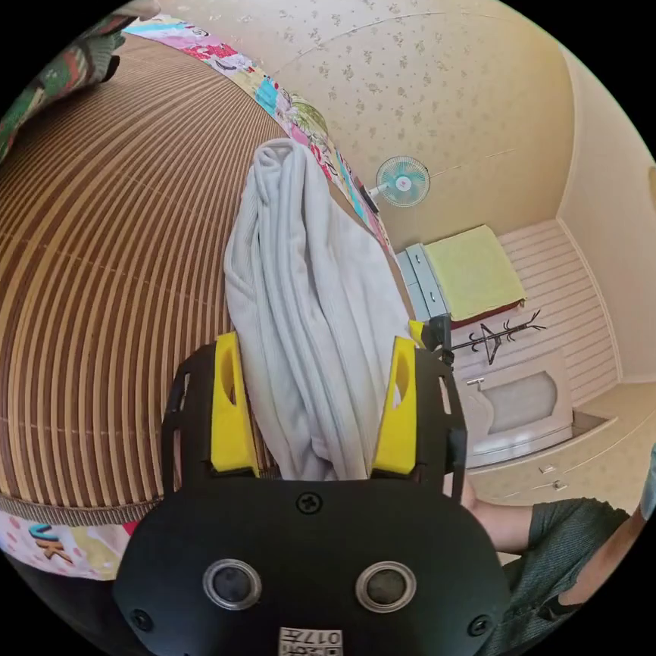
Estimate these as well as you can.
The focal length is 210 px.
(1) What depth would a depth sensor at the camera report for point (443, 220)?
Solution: 1.94 m
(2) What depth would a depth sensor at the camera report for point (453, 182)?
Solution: 1.50 m
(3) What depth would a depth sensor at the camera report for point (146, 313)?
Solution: 0.12 m
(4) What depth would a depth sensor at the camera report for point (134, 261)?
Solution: 0.12 m
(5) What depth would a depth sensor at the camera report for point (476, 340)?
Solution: 2.00 m
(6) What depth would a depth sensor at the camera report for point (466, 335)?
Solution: 2.17 m
